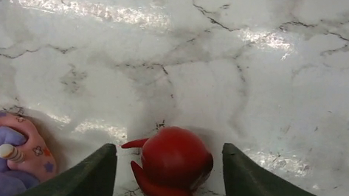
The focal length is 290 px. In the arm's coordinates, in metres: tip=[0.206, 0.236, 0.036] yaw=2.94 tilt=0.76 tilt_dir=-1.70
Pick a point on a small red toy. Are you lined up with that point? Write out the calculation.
Small red toy: at (173, 170)
Spot straight below the gripper: (168, 151)
Gap right in the picture ≈ 0.004 m
Gap up in the picture ≈ -0.005 m
Picture right, in the arm's axes = (cos(yaw), sin(yaw)) = (cos(2.94), sin(2.94)) = (-0.980, 0.200)
Picture up, in the arm's axes = (-sin(yaw), cos(yaw)) = (-0.200, -0.980)
Move = gap right × picture right + gap up × picture up = 0.004 × (-0.980, 0.200) + (-0.005) × (-0.200, -0.980) = (-0.003, 0.006) m
Goal = tip + move = (0.206, 0.236) + (-0.003, 0.006) = (0.203, 0.242) m
Length of the move = √((-0.003)² + 0.006²) = 0.007 m
Lined up (within 0.02 m)? 0.007 < 0.02, so yes
